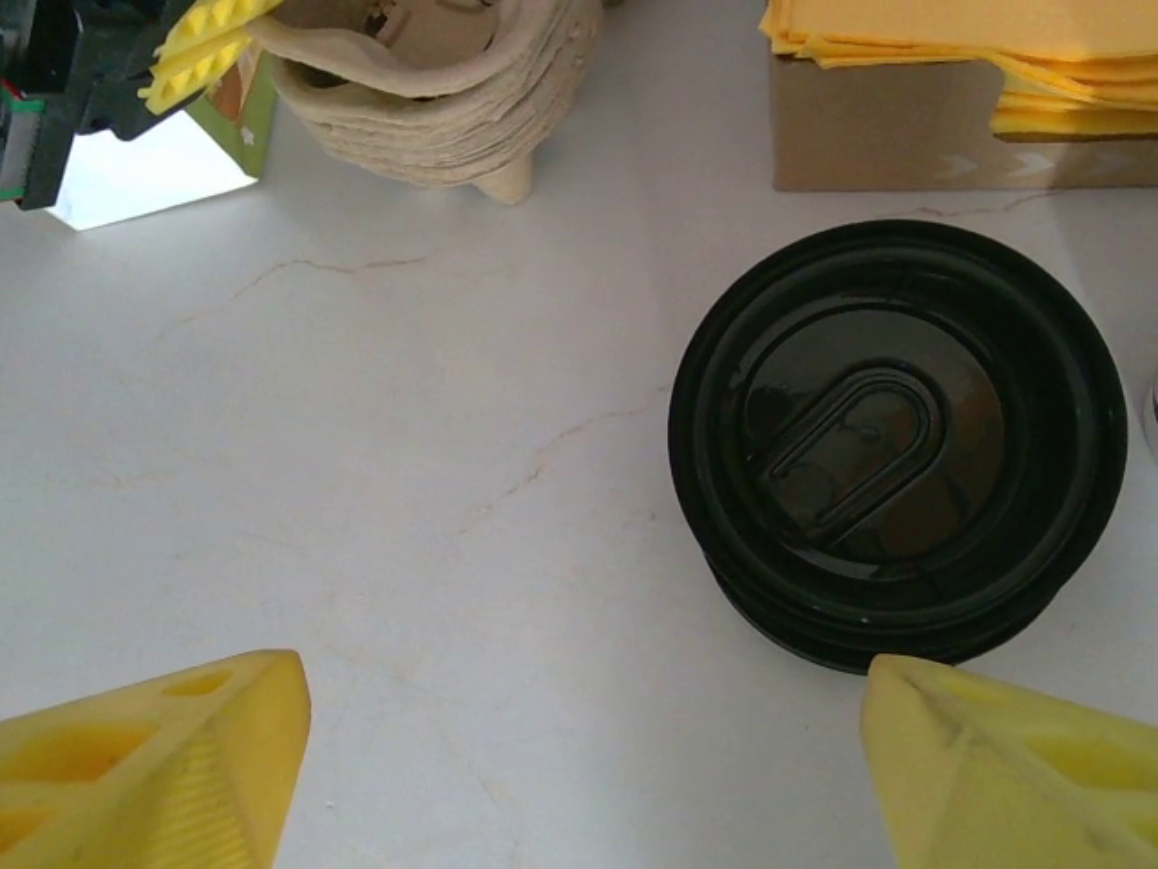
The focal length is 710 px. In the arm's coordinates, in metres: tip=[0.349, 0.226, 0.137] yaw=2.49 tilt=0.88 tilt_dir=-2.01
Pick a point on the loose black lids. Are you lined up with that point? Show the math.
Loose black lids: pixel (896, 444)
Going straight down, the gripper lands at: (687, 709)
Offset right in the image ≈ 0.056 m
Offset up in the image ≈ 0.057 m
Image right, in the arm's axes = (cos(yaw), sin(yaw)) = (cos(2.49), sin(2.49)) = (-0.795, 0.606)
Image up, in the arm's axes = (-sin(yaw), cos(yaw)) = (-0.606, -0.795)
Move = offset right · image right + offset up · image up = 0.056 · (-0.795, 0.606) + 0.057 · (-0.606, -0.795) = (-0.079, -0.011) m
New position = tip + move = (0.349, 0.226) + (-0.079, -0.011) = (0.270, 0.215) m
Length of the move = √((-0.079)² + (-0.011)²) = 0.080 m
Lined up (within 0.02 m)? 0.080 ≥ 0.02, so no
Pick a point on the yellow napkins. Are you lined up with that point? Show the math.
Yellow napkins: pixel (979, 55)
Going straight down, the gripper lands at: (687, 709)
Offset right in the image ≈ 0.093 m
Offset up in the image ≈ 0.163 m
Image right, in the arm's axes = (cos(yaw), sin(yaw)) = (cos(2.49), sin(2.49)) = (-0.795, 0.606)
Image up, in the arm's axes = (-sin(yaw), cos(yaw)) = (-0.606, -0.795)
Move = offset right · image right + offset up · image up = 0.093 · (-0.795, 0.606) + 0.163 · (-0.606, -0.795) = (-0.173, -0.073) m
New position = tip + move = (0.349, 0.226) + (-0.173, -0.073) = (0.176, 0.153) m
Length of the move = √((-0.173)² + (-0.073)²) = 0.188 m
Lined up (within 0.02 m)? 0.188 ≥ 0.02, so no
